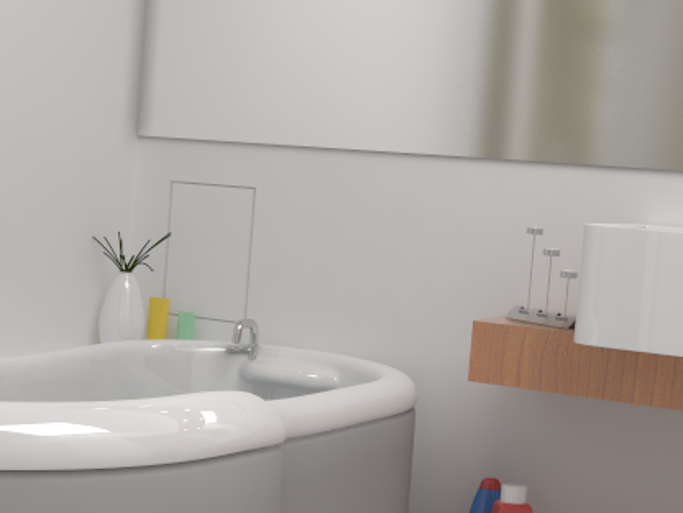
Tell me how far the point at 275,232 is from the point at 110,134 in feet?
1.55

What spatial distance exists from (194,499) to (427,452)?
1.48 metres

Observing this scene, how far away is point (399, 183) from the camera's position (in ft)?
11.1

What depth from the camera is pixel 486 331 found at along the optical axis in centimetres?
294

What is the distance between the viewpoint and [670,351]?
103 inches

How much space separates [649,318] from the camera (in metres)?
2.62

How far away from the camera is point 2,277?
126 inches

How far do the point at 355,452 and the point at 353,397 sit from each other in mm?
106

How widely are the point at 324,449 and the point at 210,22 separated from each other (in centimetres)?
132

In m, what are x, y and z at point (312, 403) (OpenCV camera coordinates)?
(-0.05, 0.27, 2.66)

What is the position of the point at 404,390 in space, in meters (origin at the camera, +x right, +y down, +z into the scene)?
(0.13, 0.27, 3.00)

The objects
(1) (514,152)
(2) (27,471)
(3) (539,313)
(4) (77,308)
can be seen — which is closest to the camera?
(2) (27,471)

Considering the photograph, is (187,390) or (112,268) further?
(112,268)

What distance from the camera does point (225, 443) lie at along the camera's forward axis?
1995 millimetres

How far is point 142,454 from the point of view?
1872mm

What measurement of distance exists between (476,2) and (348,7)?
0.31 metres

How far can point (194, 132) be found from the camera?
359 centimetres

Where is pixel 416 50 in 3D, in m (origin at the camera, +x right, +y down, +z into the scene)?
(0.17, -0.47, 3.36)

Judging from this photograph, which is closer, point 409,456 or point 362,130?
point 409,456

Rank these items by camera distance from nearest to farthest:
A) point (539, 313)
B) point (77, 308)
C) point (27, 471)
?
point (27, 471), point (539, 313), point (77, 308)

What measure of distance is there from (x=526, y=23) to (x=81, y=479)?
1.79 m

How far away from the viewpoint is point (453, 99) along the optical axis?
3326 mm

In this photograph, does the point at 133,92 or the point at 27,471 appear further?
the point at 133,92
